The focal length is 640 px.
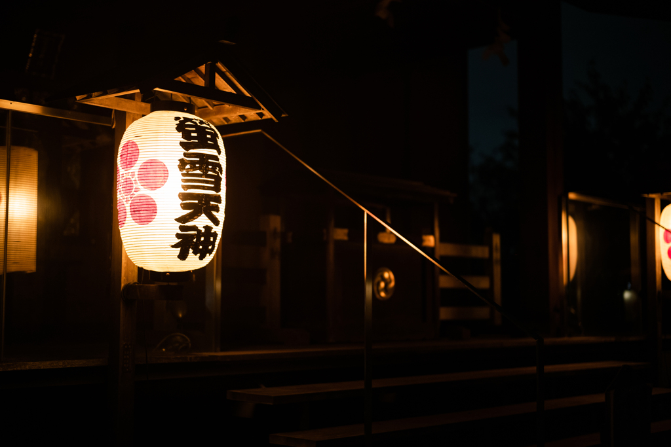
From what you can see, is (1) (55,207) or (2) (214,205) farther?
(1) (55,207)

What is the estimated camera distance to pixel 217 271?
5246 mm

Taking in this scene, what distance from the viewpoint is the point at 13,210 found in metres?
5.07

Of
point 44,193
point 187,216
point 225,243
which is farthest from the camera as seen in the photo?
point 225,243

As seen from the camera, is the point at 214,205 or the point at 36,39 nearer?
the point at 214,205

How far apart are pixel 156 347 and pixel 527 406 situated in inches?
128

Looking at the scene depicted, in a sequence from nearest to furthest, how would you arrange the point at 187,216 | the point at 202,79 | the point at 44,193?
the point at 187,216, the point at 202,79, the point at 44,193

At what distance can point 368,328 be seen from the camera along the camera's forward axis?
3910 mm

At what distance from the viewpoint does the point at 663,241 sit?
708 cm

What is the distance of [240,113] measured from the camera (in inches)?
183

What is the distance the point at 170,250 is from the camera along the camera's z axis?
12.6 feet

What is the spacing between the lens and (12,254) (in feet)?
16.6

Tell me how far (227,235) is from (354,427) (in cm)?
380

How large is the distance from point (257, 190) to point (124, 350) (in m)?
4.25

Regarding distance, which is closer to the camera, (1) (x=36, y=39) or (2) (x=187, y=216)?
(2) (x=187, y=216)

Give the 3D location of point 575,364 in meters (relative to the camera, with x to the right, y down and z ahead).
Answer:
(2.75, 1.62, 7.30)

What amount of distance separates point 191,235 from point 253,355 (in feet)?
5.05

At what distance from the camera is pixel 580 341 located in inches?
297

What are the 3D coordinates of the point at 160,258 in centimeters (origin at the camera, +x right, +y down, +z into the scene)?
(-106, 21, 386)

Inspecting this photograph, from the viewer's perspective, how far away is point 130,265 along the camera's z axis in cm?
427

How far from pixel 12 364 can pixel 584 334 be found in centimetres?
683

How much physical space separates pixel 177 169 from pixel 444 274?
5.16 meters

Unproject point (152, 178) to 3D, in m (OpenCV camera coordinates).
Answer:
(-1.10, -0.27, 3.81)
